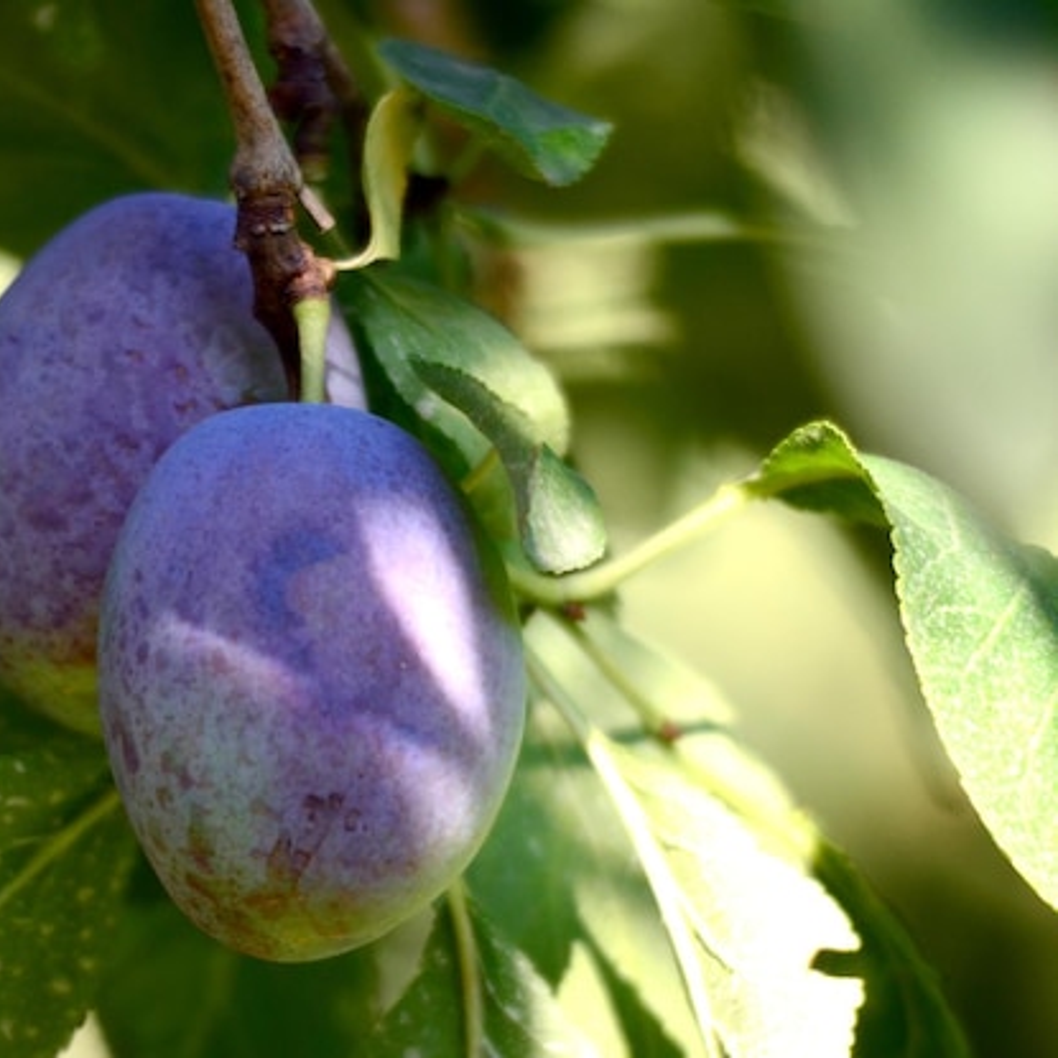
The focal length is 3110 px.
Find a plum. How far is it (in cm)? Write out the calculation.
Location: (304, 679)
Opposite edges: (289, 404), (319, 954)
Span in pixels = √((319 - 289)² + (954 - 404)²) = 551 px
Actual span ≈ 4.6 cm
Depth = focal length · actual span / span in pixels = 3110 · 4.6 / 551 = 26.0 cm
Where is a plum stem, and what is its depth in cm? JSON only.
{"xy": [312, 347], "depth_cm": 28.1}
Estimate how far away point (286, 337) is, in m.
0.29
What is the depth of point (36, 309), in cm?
29.5
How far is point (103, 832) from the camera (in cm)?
31.6
